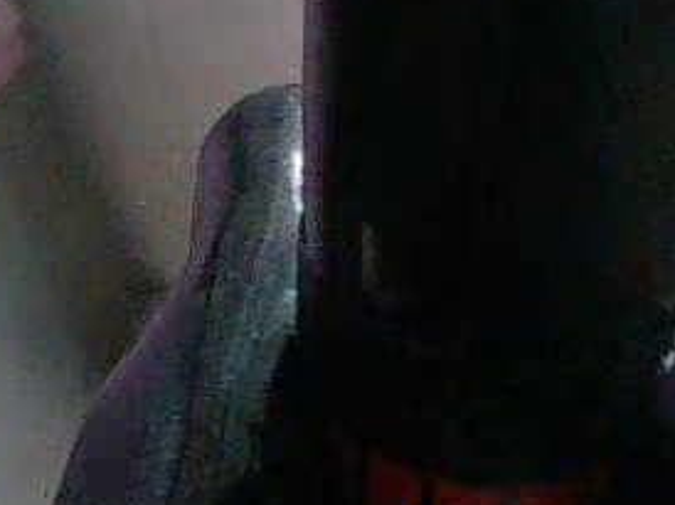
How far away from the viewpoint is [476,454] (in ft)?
0.204

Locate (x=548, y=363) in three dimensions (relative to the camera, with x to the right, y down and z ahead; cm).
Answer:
(1.2, 0.6, 5.8)

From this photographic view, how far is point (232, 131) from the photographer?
8.4 centimetres

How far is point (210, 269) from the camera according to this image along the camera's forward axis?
69 mm

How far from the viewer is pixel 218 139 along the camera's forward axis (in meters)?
0.086

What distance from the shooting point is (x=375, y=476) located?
6.6cm

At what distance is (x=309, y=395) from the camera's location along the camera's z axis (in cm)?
6.5

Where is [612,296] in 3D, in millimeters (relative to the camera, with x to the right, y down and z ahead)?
(15, 2, 57)

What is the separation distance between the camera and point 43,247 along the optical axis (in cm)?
95.3

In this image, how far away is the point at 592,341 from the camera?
0.058 m

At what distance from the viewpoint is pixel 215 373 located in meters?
0.062
